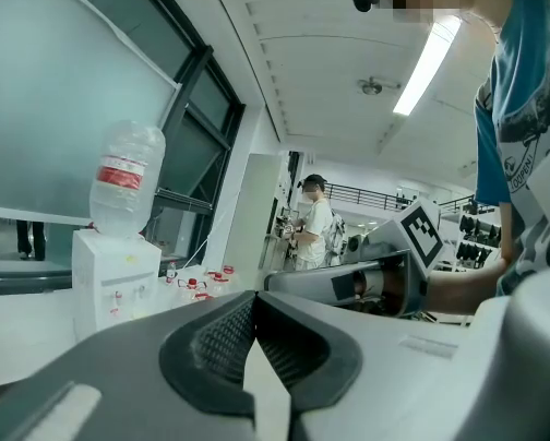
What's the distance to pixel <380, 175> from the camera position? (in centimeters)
719 centimeters

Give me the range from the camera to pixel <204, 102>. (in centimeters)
144 centimeters

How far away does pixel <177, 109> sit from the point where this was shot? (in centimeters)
99 centimeters

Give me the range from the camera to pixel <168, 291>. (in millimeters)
1051 millimeters

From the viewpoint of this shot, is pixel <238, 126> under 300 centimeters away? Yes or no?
yes

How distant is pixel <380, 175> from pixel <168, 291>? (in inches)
351 inches

